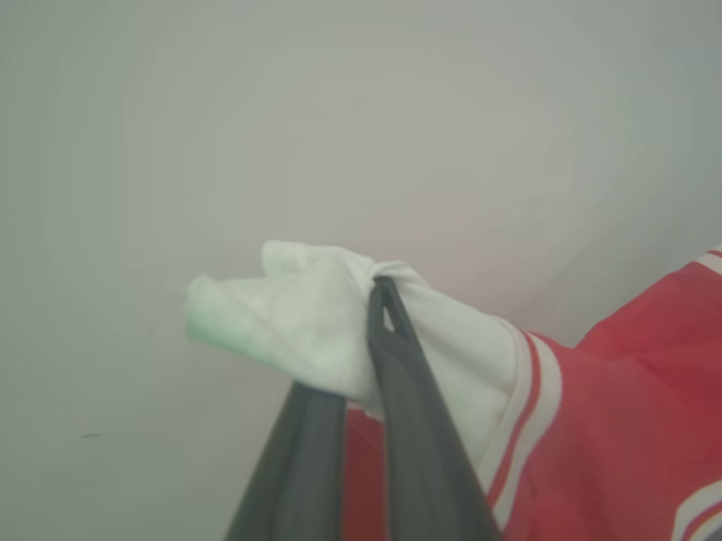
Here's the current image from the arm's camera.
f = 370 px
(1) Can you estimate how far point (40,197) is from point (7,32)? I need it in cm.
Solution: Close to 10.7 centimetres.
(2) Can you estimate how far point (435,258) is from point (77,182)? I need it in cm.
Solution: Close to 27.6 centimetres.
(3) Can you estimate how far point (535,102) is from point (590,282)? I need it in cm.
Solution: Close to 19.6 centimetres.
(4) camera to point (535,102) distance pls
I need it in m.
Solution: That's 0.327 metres.
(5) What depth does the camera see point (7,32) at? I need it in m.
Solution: It's roughly 0.225 metres from the lens.
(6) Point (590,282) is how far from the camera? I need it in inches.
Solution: The depth is 14.9 inches.
